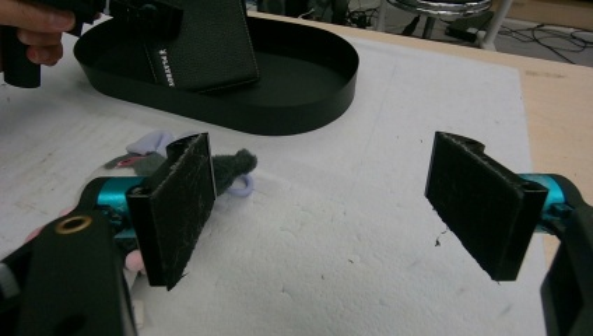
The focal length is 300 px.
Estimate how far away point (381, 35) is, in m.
0.411
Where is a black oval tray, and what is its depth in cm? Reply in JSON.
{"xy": [301, 94], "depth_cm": 29.0}
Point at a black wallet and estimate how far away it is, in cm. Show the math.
Location: (203, 62)
Edge pixels: (147, 55), (247, 35)
Span in the image = sqrt((247 - 147)**2 + (55 - 35)**2) = 102 px
True span ~ 9.2 cm
Distance from the camera = focal length * true span / span in the image = 300 * 9.2 / 102 = 27.1 cm
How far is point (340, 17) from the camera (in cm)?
161.0
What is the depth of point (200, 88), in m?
0.287
